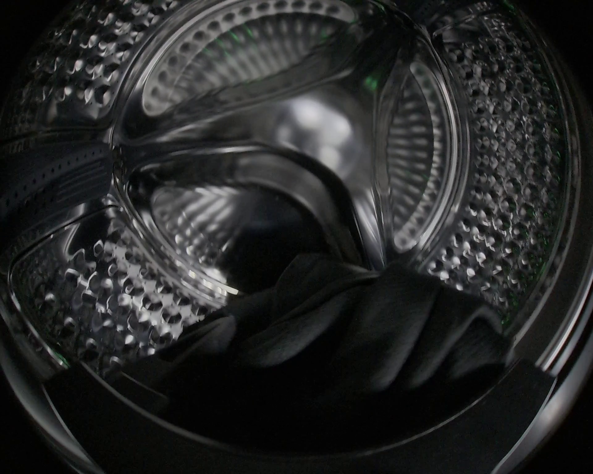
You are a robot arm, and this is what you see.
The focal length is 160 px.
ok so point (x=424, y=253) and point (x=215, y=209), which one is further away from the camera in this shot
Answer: Point (x=424, y=253)
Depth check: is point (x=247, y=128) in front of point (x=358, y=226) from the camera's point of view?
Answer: Yes
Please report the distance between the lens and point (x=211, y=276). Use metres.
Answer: 0.215 m
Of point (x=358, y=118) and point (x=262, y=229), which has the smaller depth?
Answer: Point (x=358, y=118)
